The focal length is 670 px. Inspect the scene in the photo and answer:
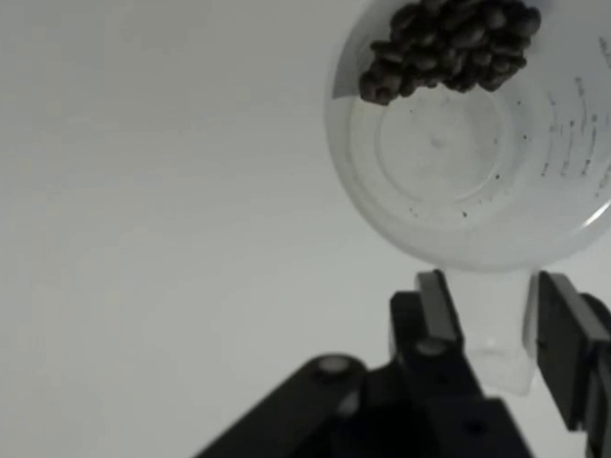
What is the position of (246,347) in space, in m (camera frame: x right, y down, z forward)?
(-0.082, 0.169, 0.958)

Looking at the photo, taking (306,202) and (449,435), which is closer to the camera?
(449,435)

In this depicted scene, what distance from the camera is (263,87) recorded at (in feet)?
3.12

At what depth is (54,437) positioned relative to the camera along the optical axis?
0.80m

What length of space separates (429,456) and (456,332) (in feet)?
0.13

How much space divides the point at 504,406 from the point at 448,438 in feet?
0.04

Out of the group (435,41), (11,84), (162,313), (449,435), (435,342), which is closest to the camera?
(449,435)

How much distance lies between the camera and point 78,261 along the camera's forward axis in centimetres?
80.9

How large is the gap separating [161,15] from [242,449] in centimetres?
83.0

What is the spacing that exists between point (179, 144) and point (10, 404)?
362 mm

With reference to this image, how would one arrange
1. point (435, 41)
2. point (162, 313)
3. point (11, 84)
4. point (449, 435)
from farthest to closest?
point (162, 313) → point (11, 84) → point (435, 41) → point (449, 435)

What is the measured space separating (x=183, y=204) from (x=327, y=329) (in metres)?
0.32

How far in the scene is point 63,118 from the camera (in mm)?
790

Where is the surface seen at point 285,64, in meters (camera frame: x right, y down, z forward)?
(-0.028, -0.238, 0.974)

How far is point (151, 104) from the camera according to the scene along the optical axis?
854 mm

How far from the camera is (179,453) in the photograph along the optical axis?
0.90 meters

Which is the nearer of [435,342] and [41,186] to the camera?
[435,342]

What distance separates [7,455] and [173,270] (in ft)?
0.91

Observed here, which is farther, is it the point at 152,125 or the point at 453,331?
the point at 152,125

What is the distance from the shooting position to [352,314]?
108.2cm

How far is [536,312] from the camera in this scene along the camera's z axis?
15.8 centimetres

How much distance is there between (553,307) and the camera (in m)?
0.15

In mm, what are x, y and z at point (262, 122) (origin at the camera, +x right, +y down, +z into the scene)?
(-59, -151, 956)
